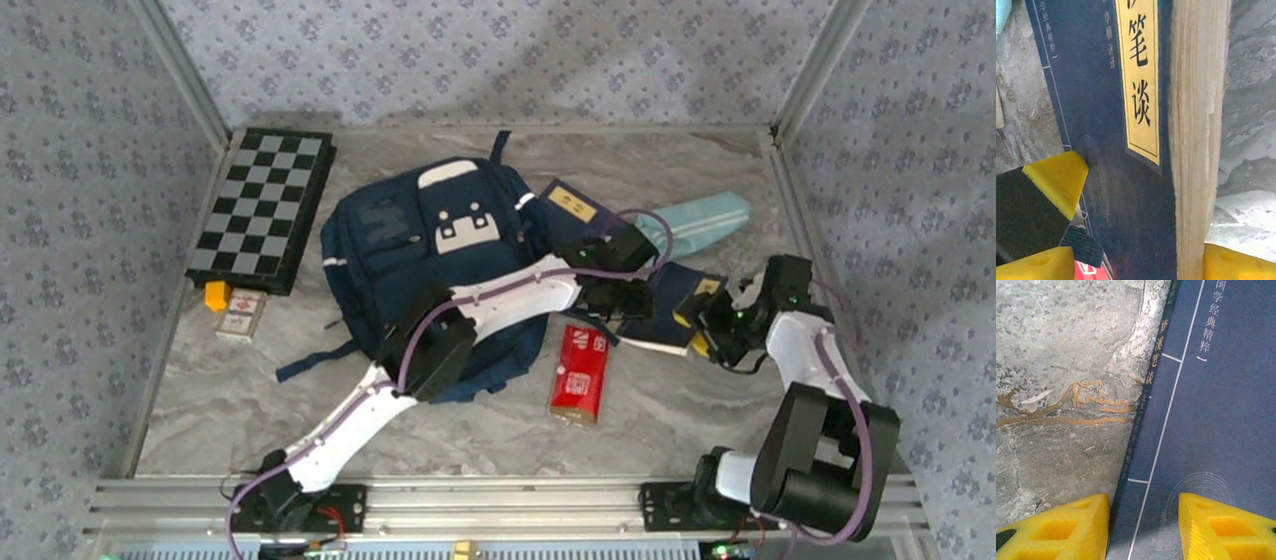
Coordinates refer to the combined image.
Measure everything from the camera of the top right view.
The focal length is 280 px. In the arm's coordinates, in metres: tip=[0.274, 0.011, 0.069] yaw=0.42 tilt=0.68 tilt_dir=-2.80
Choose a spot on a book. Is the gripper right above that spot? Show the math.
Book: pixel (1116, 125)
Where the gripper would land: (1152, 240)
Offset right in the image ≈ -0.028 m
Offset up in the image ≈ 0.036 m
Image right, in the arm's axes = (cos(yaw), sin(yaw)) = (cos(0.42), sin(0.42)) = (0.913, 0.408)
Image up, in the arm's axes = (-sin(yaw), cos(yaw)) = (-0.408, 0.913)
Move = offset right * image right + offset up * image up = -0.028 * (0.913, 0.408) + 0.036 * (-0.408, 0.913) = (-0.040, 0.021) m
Target = tip + move = (0.274, 0.011) + (-0.040, 0.021) = (0.234, 0.032) m
Length of the move = sqrt((-0.040)^2 + 0.021^2) = 0.045 m
Lined up (within 0.02 m)? 0.045 >= 0.02, so no
